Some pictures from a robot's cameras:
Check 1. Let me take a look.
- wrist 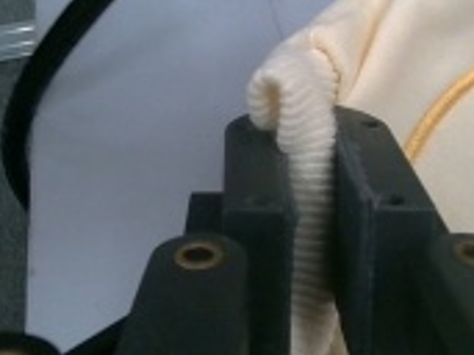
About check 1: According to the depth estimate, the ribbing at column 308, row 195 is 3.6 inches from the camera.
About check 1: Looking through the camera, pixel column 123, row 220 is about 8.5 inches away.
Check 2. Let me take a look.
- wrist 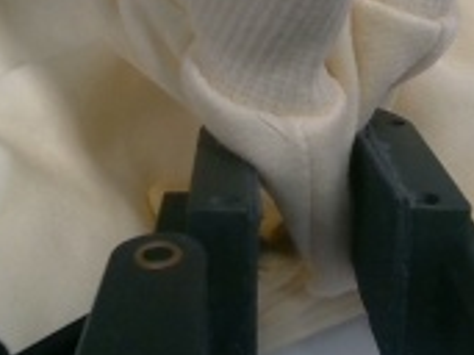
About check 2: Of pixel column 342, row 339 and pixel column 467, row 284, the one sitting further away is pixel column 342, row 339.
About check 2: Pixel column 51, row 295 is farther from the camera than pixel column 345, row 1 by 1.9 inches.
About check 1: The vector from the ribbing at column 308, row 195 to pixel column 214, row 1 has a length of 7.7 inches.
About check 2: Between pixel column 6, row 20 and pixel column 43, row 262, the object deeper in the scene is pixel column 6, row 20.
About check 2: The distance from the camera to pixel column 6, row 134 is 5.9 inches.
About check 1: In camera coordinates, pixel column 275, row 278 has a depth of 3.1 inches.
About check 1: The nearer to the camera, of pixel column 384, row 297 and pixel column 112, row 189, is pixel column 384, row 297.
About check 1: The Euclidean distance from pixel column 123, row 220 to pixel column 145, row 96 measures 2.2 inches.
